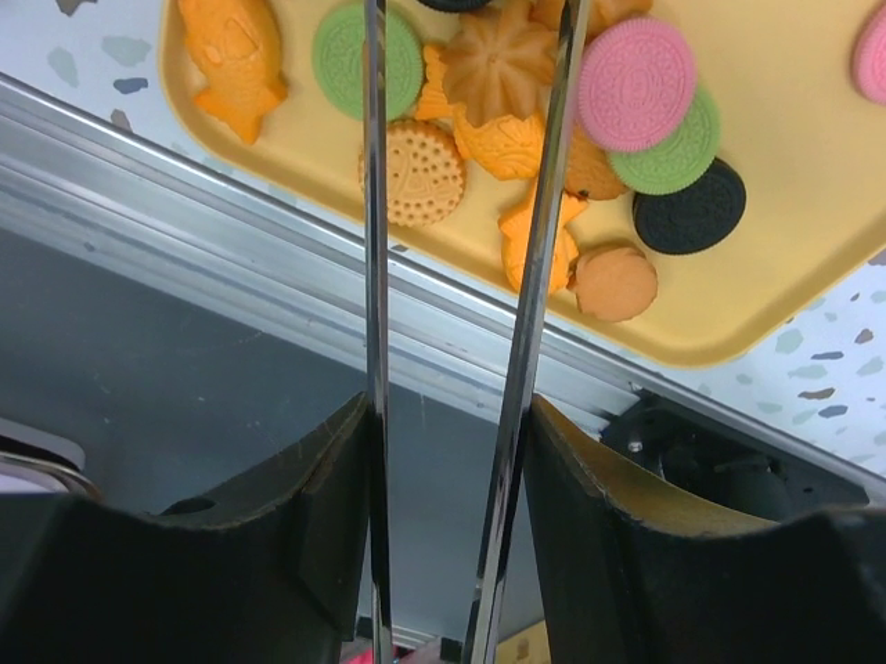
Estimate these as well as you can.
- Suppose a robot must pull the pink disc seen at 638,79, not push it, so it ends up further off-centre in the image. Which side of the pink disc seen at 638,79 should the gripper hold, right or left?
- right
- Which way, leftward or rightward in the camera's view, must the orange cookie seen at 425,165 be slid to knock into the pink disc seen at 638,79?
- rightward
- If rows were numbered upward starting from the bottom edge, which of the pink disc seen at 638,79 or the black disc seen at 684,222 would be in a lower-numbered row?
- the black disc
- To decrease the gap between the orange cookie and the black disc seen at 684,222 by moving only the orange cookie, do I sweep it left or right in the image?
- right
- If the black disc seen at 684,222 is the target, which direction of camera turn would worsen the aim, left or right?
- left
